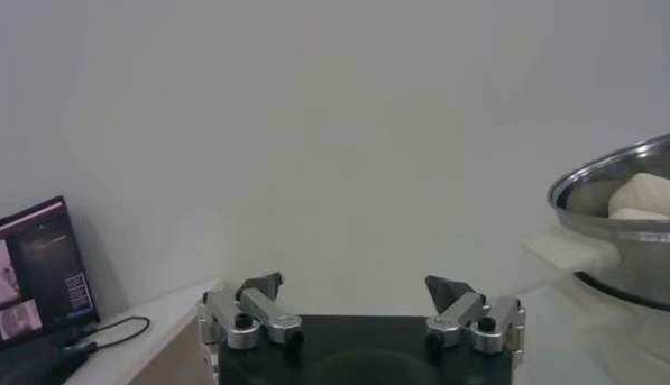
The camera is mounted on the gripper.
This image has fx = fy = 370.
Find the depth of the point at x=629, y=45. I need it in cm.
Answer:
58.5 centimeters
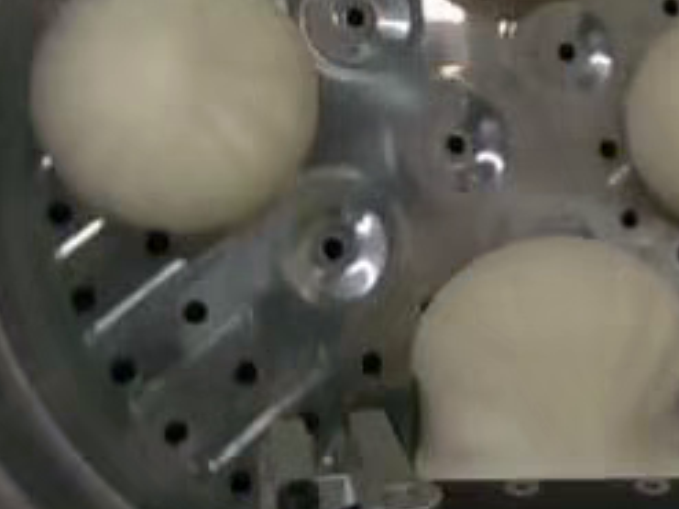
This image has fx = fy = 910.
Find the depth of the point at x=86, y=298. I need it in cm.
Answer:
27.5 centimeters
